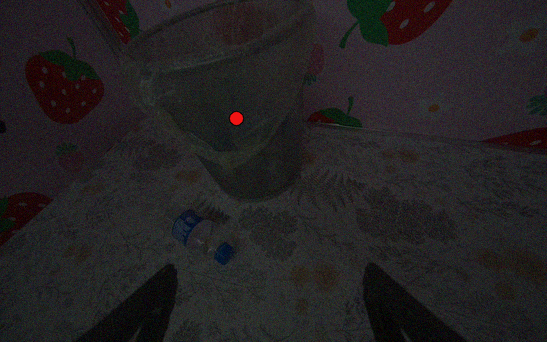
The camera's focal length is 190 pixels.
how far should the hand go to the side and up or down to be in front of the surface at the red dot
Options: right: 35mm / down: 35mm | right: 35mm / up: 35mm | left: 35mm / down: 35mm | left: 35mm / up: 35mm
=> left: 35mm / up: 35mm
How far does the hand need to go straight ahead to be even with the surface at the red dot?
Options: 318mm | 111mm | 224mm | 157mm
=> 157mm
